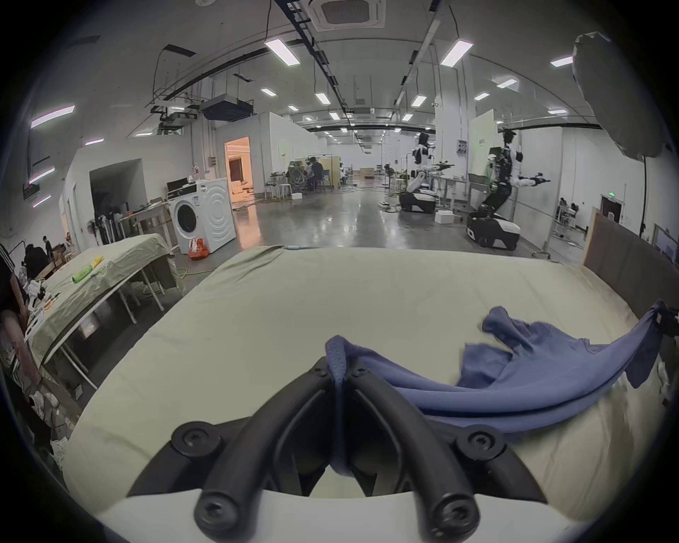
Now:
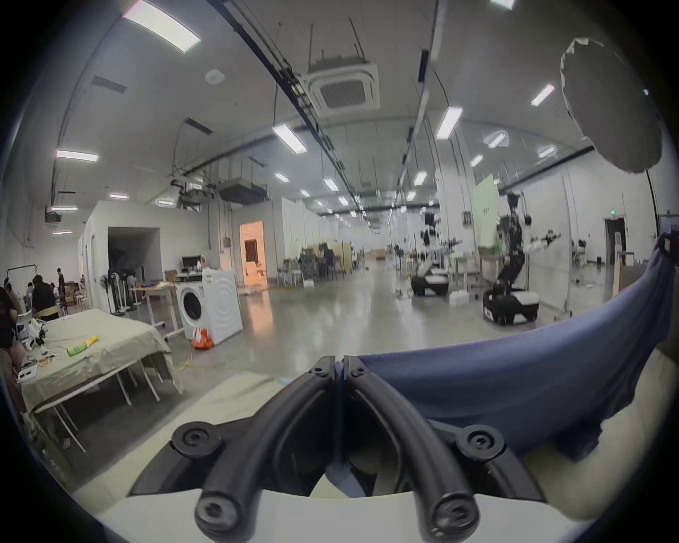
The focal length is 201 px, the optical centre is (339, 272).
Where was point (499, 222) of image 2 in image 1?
[492, 152]
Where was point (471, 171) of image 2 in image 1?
[473, 104]
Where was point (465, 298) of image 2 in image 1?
[450, 218]
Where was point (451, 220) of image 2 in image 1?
[445, 146]
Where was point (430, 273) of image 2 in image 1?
[419, 191]
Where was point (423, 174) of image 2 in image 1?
[423, 97]
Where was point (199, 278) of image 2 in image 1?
[194, 188]
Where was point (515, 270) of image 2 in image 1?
[500, 199]
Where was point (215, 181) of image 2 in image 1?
[198, 101]
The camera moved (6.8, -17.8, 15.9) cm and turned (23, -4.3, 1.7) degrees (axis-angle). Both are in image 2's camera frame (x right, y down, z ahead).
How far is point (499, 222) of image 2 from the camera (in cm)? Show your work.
In image 1: (492, 152)
Lens distortion: too large to triangulate
Estimated depth ≈ 186.3 cm
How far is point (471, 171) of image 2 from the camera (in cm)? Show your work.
In image 1: (473, 104)
Lens distortion: too large to triangulate
Estimated depth ≈ 472.4 cm
